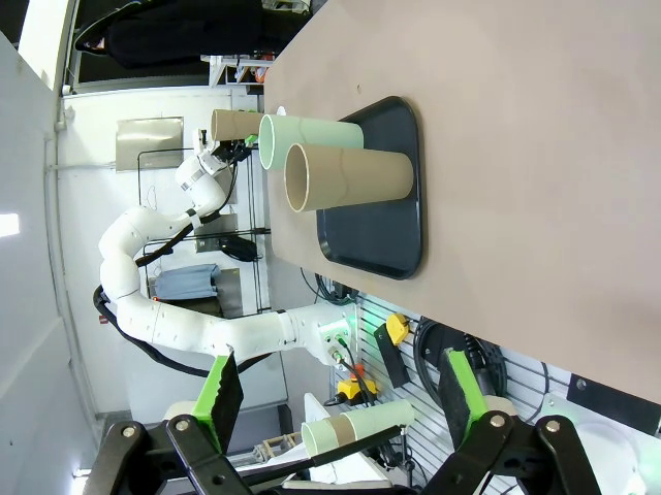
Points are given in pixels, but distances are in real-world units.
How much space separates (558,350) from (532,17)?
13.08 inches

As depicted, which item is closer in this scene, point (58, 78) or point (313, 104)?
point (313, 104)

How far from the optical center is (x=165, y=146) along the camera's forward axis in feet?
12.610

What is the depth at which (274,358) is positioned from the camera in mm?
4498

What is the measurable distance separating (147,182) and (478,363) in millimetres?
4182

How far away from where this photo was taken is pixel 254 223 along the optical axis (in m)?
4.349

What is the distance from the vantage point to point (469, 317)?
426mm

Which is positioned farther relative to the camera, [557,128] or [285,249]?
[285,249]

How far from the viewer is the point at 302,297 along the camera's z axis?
3.487 metres

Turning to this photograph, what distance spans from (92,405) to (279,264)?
320.6 centimetres

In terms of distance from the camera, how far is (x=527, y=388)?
1.662 feet

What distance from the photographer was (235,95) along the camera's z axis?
402.0 cm

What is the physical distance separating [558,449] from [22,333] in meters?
3.748

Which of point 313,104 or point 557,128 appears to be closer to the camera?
point 557,128

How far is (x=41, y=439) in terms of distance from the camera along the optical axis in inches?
95.18

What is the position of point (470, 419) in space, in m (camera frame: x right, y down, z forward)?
(0.040, 0.047, 0.097)

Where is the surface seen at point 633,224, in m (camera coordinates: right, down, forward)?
(0.243, -0.027, 0.233)

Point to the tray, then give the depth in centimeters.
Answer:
(388, 222), 56.0 centimeters
